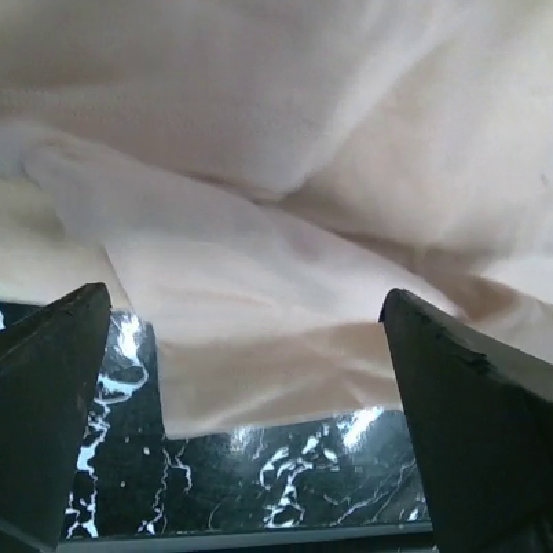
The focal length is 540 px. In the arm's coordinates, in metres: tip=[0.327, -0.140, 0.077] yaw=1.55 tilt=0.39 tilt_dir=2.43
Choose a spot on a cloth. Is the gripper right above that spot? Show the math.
Cloth: at (337, 98)
Where the gripper would land: (208, 192)
Gap right in the image ≈ 0.047 m
Gap up in the image ≈ 0.034 m
Image right, in the arm's axes = (cos(yaw), sin(yaw)) = (cos(1.55), sin(1.55)) = (0.021, 1.000)
Image up, in the arm's axes = (-sin(yaw), cos(yaw)) = (-1.000, 0.021)
Move = gap right * image right + gap up * image up = 0.047 * (0.021, 1.000) + 0.034 * (-1.000, 0.021) = (-0.033, 0.048) m
Target = tip + move = (0.327, -0.140) + (-0.033, 0.048) = (0.294, -0.092) m
Distance to move = sqrt((-0.033)^2 + 0.048^2) = 0.058 m
Lined up (within 0.02 m)? 0.058 >= 0.02, so no
